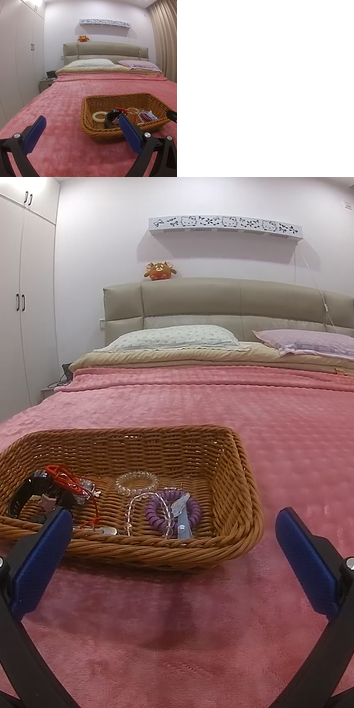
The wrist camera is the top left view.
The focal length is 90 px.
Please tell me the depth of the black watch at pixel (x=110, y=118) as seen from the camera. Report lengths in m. That's 0.231m.
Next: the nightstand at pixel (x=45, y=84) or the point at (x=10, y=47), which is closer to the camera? The point at (x=10, y=47), by the look of it.
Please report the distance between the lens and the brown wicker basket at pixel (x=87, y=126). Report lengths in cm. Close to 17.8cm.
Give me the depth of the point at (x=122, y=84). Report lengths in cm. Its depth is about 76.2cm.
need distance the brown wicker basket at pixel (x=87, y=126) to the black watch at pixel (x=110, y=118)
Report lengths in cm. Around 8.0cm, point to point.
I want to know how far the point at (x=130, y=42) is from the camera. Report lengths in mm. Close to 1775mm.
